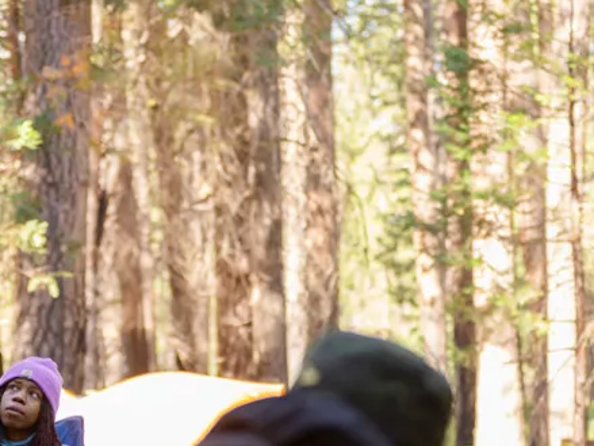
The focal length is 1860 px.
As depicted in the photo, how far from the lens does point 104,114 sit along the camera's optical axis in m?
14.9

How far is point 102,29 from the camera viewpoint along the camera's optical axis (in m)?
14.5

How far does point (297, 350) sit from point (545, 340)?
972 cm

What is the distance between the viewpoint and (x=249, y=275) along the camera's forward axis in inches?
798

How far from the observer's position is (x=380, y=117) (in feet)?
142

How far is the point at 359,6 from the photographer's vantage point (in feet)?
71.3

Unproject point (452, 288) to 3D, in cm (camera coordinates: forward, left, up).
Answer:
(2637, -217, -91)

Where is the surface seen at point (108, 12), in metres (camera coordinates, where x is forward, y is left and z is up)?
(15.53, 1.57, 1.76)

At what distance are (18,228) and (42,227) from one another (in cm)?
18

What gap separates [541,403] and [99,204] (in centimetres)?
772

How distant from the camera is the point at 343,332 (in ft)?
9.70

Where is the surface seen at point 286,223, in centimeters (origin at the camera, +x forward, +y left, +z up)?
(3382, 20, 0)

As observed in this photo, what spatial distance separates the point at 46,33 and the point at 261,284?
6.69m

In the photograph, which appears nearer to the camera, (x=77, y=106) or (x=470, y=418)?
(x=77, y=106)

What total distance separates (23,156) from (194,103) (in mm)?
5121

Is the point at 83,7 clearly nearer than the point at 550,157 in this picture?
Yes

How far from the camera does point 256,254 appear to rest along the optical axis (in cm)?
2042

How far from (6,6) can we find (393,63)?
13816mm

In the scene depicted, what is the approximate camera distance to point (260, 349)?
2000 cm

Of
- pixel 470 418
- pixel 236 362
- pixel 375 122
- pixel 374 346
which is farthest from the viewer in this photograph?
pixel 375 122

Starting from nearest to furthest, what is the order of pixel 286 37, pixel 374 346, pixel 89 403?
pixel 374 346 < pixel 89 403 < pixel 286 37

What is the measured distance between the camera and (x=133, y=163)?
2387 centimetres

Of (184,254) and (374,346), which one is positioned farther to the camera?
(184,254)
